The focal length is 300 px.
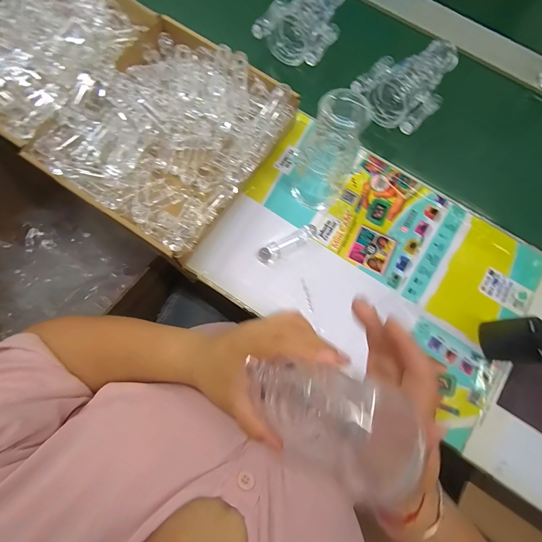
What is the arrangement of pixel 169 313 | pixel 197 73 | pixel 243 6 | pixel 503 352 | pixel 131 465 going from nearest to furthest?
1. pixel 131 465
2. pixel 503 352
3. pixel 197 73
4. pixel 169 313
5. pixel 243 6

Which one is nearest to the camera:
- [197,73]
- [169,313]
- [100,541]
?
[100,541]

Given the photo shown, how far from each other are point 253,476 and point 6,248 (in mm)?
856

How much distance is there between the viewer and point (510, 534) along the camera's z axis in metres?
0.68

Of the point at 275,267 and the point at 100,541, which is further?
the point at 275,267

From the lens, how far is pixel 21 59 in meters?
0.41

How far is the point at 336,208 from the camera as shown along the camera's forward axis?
1.560 ft

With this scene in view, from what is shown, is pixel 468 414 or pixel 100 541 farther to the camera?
pixel 468 414

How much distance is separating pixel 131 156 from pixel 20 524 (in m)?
0.42

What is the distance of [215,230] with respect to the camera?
460mm

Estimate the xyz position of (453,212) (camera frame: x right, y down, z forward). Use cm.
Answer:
(29.5, -9.5, 47.9)

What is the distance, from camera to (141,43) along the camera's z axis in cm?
47.6

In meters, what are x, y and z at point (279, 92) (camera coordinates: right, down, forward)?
(0.013, -0.261, 0.432)

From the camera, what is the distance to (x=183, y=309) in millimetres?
563

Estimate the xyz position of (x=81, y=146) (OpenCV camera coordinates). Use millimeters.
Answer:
(-264, -174, 411)

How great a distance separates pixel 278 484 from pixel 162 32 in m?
0.66

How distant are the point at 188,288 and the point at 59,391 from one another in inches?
11.69

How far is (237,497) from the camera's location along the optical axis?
0.775ft

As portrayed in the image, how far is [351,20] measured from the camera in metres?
0.58

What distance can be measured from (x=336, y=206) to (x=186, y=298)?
31.9 centimetres

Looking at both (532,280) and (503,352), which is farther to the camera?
(532,280)

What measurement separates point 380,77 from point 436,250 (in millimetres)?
303

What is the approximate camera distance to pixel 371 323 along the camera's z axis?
0.688 ft
